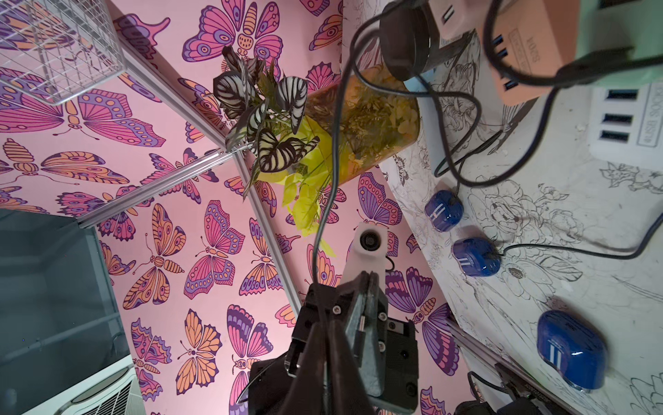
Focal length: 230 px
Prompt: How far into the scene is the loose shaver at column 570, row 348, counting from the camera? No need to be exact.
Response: 0.23m

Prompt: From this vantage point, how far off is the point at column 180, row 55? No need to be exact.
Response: 0.46m

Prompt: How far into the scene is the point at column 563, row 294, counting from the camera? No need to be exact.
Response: 0.25m

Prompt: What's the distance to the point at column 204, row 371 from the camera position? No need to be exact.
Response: 0.73m

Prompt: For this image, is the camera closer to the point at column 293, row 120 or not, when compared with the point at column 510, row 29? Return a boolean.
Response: false

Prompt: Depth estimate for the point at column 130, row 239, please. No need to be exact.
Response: 0.79m

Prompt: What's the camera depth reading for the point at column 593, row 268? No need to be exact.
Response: 0.21m

